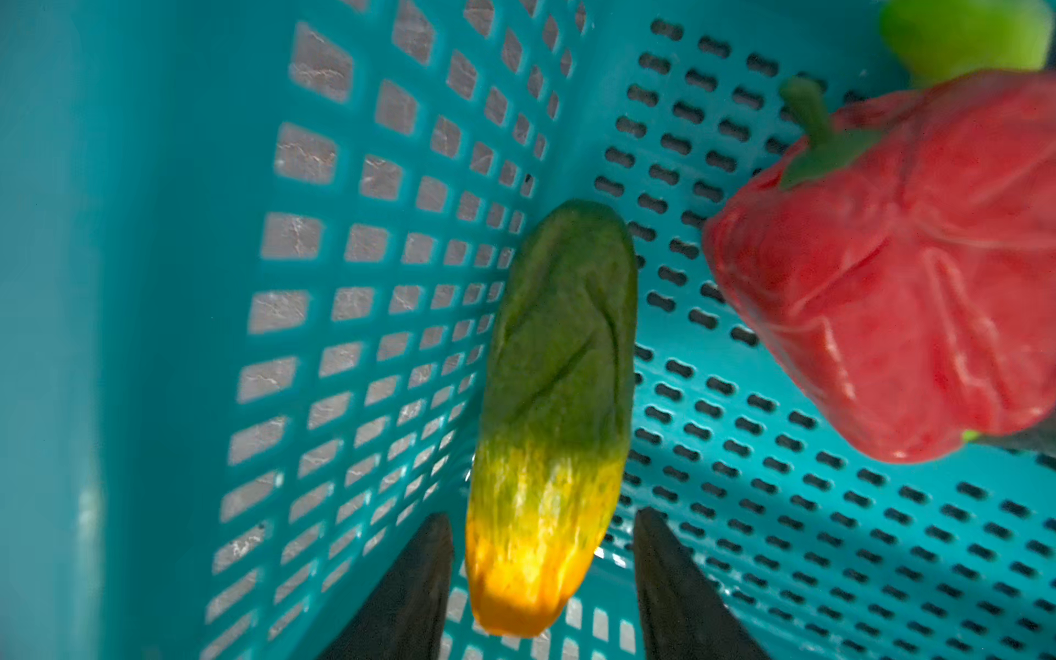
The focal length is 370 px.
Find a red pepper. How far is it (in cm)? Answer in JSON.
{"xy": [881, 251], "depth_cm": 6.9}
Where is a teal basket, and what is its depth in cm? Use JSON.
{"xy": [449, 108], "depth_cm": 7.0}
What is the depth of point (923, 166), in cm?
6.6
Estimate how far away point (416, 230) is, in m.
0.075
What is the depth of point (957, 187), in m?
0.064
